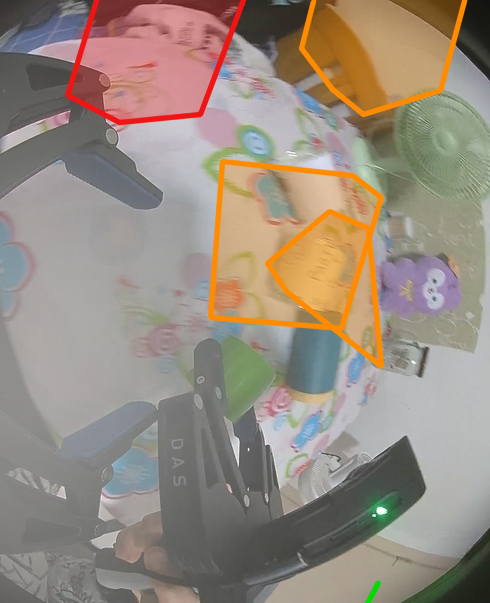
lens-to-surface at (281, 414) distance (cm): 28.6
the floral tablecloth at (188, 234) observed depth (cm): 18.8
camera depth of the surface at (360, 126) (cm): 39.1
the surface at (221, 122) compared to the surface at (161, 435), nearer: surface at (161, 435)
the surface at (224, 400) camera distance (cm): 12.1
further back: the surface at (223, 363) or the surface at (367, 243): surface at (367, 243)
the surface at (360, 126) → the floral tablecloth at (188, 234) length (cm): 59.0
